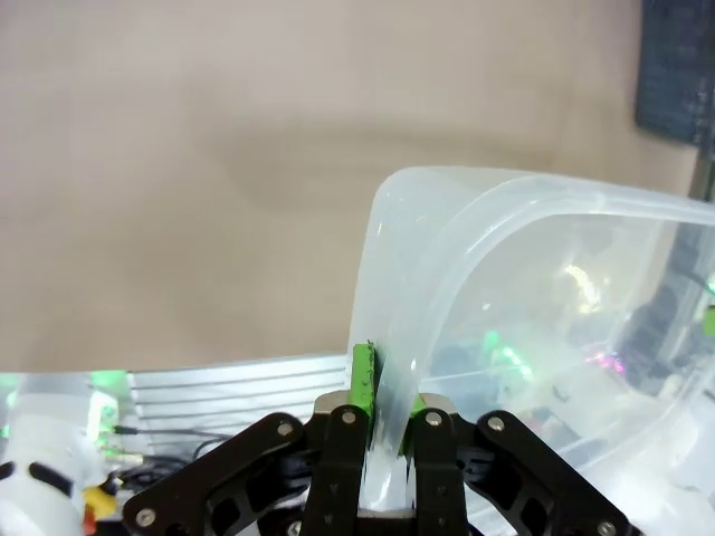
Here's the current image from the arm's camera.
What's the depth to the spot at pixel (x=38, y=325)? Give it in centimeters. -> 28.5 cm
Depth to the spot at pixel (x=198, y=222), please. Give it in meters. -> 0.308 m
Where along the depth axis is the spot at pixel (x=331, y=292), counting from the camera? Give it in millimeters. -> 382 mm
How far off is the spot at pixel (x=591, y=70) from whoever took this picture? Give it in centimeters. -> 37.8 cm
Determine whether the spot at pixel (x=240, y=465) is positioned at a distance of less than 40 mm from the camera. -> No
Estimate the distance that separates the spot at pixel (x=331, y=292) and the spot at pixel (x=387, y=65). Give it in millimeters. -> 211 mm
